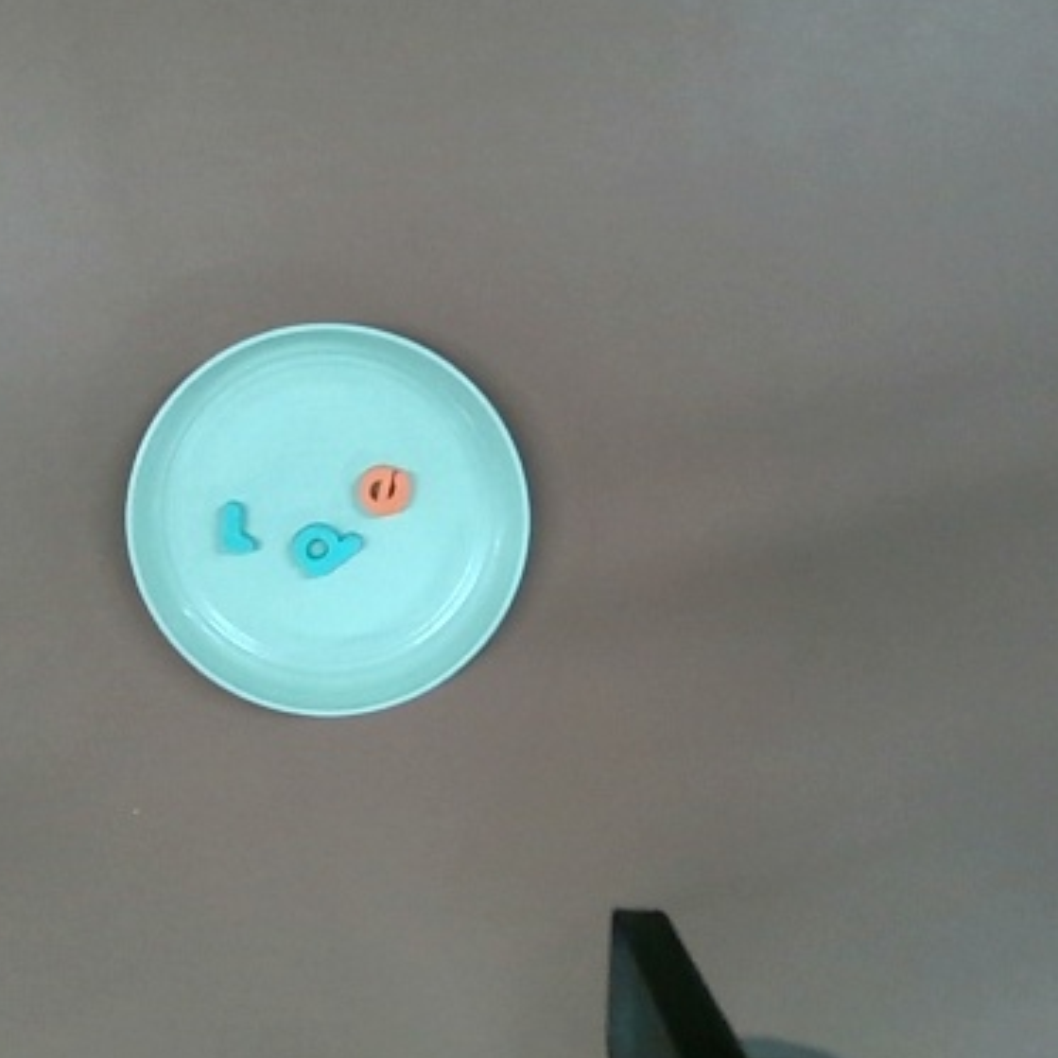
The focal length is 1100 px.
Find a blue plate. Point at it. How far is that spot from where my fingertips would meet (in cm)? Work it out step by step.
Where the fingertips would meet: at (298, 934), depth ≈ 16.4 cm
Blue plate: at (316, 602), depth ≈ 57.4 cm
Forward = object depth - fingertip depth = 57.4 - 16.4 = 41.0 cm
Right of the fingertips ≈ -1.7 cm
Down from the fingertips ≈ -2.5 cm
Total distance = √(forward² + right² + down²) = √(41.0² + (-1.7)² + (-2.5)²) = 41.1 cm
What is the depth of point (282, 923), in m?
0.621
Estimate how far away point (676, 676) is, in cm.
59.1
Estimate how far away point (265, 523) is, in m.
0.563
